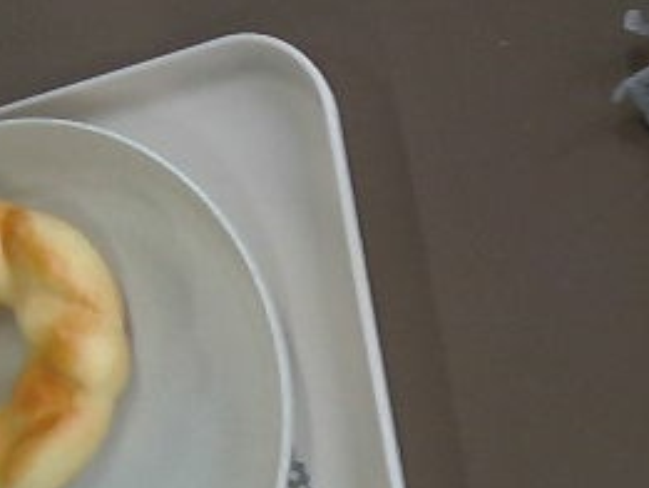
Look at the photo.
Q1. distance from camera to the spot at pixel (x=36, y=85) in m? Answer in JSON.
A1. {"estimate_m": 0.435}

Q2. How much is the distance from the spot at pixel (x=215, y=292) to the spot at pixel (x=36, y=85) in m? Answer in JSON.
A2. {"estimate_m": 0.108}

Q3. Say whether the spot at pixel (x=46, y=222) is located less than 0.7 m from the camera that shot this. Answer in JSON.
A3. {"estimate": true}

Q4. distance from camera to the spot at pixel (x=78, y=135) in m? Answer in JSON.
A4. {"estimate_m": 0.403}

Q5. nearer the camera? the spot at pixel (x=215, y=292) or the spot at pixel (x=632, y=347)
Answer in JSON.
A5. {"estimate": "spot at pixel (x=632, y=347)"}

Q6. So how far away from us is the spot at pixel (x=627, y=374) in this picture in m? Answer in JSON.
A6. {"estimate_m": 0.331}

